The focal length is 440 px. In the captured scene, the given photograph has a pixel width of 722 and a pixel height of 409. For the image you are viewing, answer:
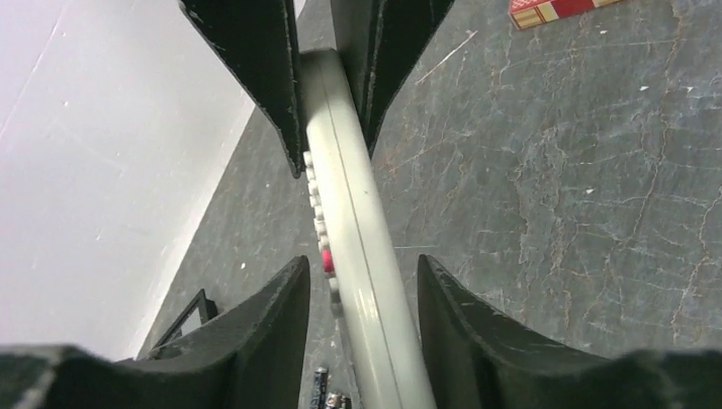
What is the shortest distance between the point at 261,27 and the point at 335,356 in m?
0.307

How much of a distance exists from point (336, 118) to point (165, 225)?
1.838 ft

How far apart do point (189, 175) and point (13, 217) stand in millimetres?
203

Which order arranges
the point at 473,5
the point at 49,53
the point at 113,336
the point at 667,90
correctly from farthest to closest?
the point at 113,336
the point at 49,53
the point at 473,5
the point at 667,90

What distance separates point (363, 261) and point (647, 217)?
0.208 metres

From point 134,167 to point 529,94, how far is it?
0.492m

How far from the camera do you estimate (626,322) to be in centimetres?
22.9

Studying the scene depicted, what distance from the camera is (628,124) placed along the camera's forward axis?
10.45 inches

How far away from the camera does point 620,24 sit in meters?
0.292

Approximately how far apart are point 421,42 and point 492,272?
0.210 m

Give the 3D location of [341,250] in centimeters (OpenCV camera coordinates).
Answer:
(-0.5, 1.1, 10.9)

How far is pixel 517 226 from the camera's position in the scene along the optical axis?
0.291 metres

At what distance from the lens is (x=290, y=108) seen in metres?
0.123

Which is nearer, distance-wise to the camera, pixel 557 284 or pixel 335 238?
pixel 335 238

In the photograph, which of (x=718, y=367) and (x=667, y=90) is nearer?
(x=718, y=367)

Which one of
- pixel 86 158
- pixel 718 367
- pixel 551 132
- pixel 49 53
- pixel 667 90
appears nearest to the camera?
pixel 718 367

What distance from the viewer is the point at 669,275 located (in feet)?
0.732

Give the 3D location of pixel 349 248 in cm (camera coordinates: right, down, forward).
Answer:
(-0.3, 1.1, 10.8)

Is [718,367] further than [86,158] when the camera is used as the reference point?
No

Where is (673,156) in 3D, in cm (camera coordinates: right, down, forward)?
(17.7, -2.7, 24.2)

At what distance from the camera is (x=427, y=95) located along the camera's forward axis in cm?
39.4

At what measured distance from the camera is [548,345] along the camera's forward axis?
0.246 ft

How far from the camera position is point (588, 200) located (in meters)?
0.265
